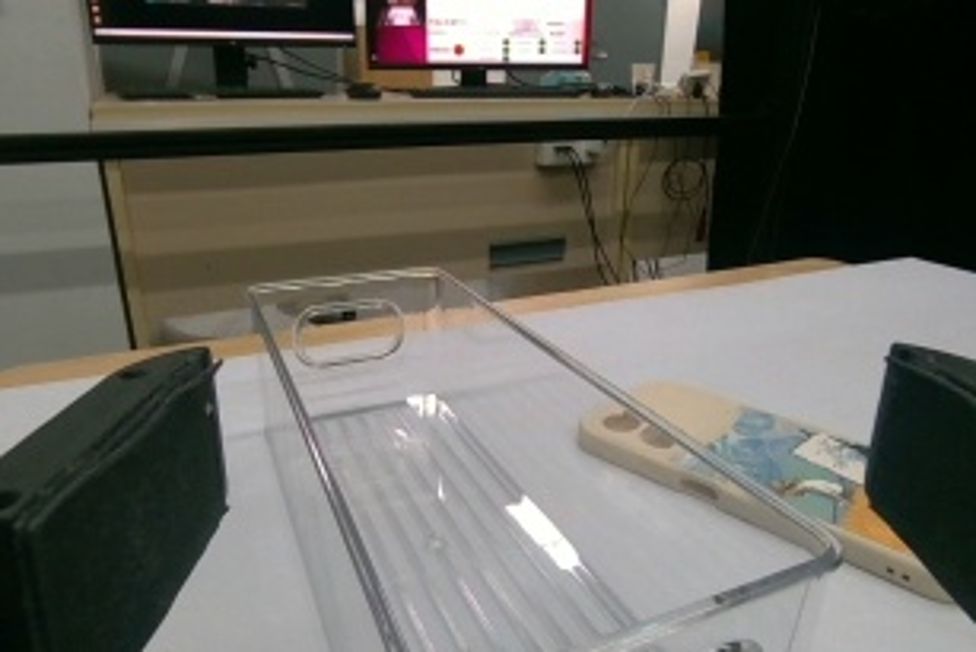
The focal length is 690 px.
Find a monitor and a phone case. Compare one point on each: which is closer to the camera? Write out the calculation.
Monitor: at (475, 11), depth ≈ 180.7 cm
Phone case: at (802, 462), depth ≈ 29.7 cm
Depths: 29.7 < 180.7
Closer to the camera: phone case
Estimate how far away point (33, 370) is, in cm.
47.1
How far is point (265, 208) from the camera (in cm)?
143.5
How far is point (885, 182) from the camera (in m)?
1.524
